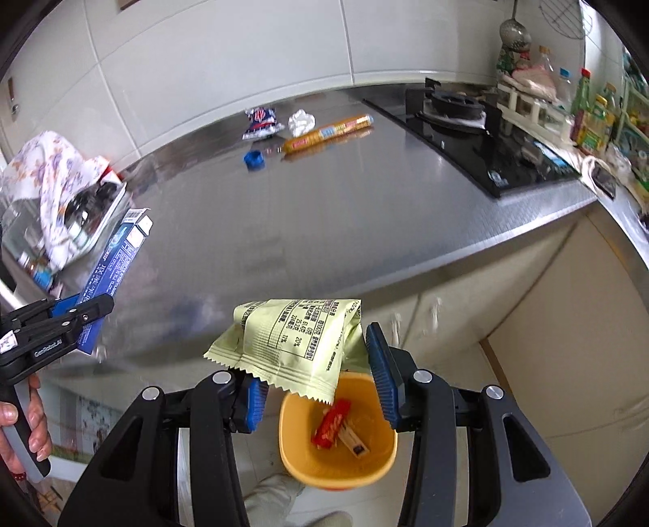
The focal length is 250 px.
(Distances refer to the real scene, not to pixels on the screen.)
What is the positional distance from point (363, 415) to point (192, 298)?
0.526m

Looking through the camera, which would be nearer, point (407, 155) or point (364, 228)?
point (364, 228)

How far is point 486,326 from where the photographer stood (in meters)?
0.630

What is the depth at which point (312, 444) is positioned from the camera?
1.697ft

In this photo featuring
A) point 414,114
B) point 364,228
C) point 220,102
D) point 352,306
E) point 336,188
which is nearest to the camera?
point 352,306

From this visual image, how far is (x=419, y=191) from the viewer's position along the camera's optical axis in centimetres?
28.2

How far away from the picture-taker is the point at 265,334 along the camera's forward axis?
0.083 meters

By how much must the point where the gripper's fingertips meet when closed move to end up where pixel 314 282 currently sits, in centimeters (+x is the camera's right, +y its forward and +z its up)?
(-1.0, 9.6, 2.3)

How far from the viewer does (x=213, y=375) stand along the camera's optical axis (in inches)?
2.96

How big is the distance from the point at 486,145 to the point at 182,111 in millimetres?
662

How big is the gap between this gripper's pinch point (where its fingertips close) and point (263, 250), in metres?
0.156

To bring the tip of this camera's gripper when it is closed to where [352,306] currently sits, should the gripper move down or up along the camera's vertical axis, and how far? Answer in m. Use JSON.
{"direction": "up", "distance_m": 0.020}

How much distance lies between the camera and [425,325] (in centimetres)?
39.1

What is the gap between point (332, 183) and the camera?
1.032 feet

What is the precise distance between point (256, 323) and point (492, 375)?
1051mm

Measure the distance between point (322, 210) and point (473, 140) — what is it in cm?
32.1

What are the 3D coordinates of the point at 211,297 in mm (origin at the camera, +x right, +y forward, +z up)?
(-113, 231, -31)

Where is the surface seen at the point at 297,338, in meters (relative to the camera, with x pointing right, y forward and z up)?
(-0.009, 0.082, -0.024)

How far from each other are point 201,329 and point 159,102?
1.873ft

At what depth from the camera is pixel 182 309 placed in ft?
0.749

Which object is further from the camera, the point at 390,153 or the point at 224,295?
the point at 390,153

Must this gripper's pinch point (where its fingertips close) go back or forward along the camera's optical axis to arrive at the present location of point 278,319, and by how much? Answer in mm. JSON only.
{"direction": "back", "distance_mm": 43}

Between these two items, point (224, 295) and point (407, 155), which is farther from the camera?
point (407, 155)

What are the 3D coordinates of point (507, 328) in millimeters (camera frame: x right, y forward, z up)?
(621, 664, -209)

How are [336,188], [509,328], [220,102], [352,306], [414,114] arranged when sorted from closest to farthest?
[352,306], [336,188], [414,114], [220,102], [509,328]

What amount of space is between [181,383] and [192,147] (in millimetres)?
538

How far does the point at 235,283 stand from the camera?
9.36 inches
